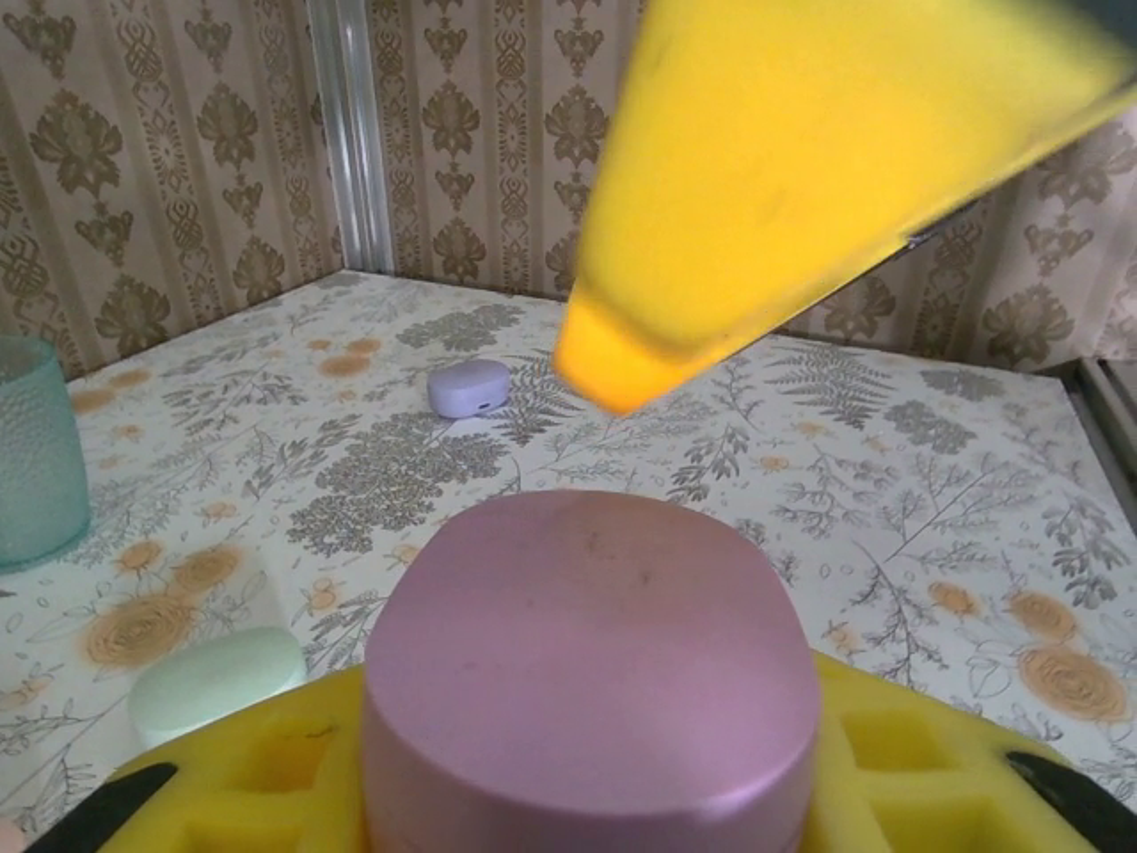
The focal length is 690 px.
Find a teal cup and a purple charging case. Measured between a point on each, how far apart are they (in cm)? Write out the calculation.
Teal cup: pixel (45, 502), depth ≈ 33.0 cm
Purple charging case: pixel (590, 665), depth ≈ 5.4 cm
Gap across the image ≈ 25.7 cm
Depth gap = 33.0 − 5.4 = 27.6 cm
Distance = √(gap across the image² + depth gap²) = √(25.7² + 27.6²) = 37.7 cm
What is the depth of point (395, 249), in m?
0.814
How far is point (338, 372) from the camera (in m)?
0.541
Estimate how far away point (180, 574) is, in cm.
33.6
